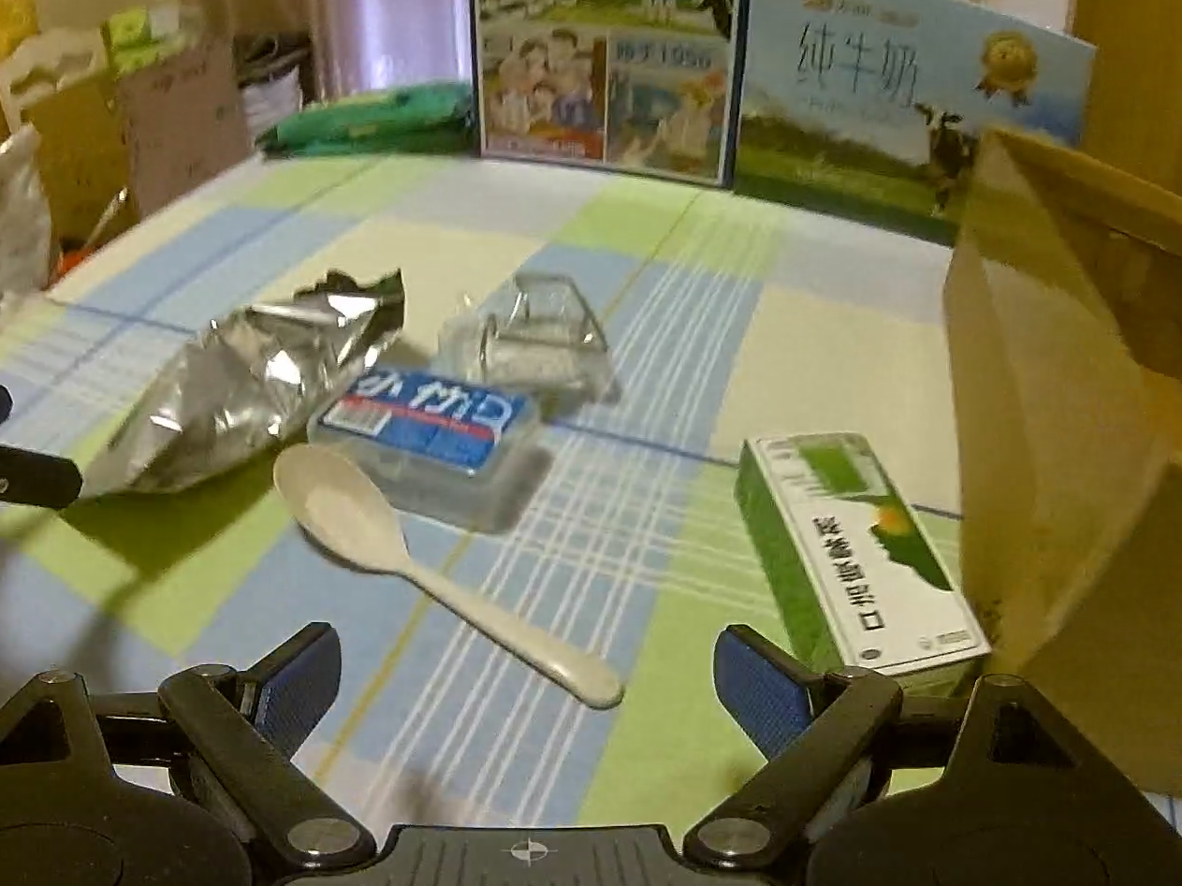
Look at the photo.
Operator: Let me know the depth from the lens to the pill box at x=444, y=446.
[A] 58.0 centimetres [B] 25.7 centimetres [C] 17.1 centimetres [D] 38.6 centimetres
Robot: [B]
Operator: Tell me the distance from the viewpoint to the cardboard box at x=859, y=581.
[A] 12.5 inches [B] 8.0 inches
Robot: [B]
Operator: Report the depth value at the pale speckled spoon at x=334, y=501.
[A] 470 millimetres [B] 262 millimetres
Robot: [B]
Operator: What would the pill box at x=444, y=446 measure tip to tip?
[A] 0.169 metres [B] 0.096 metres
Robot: [B]
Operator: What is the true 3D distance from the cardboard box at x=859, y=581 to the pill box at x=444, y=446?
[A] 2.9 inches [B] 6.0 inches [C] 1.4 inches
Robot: [B]
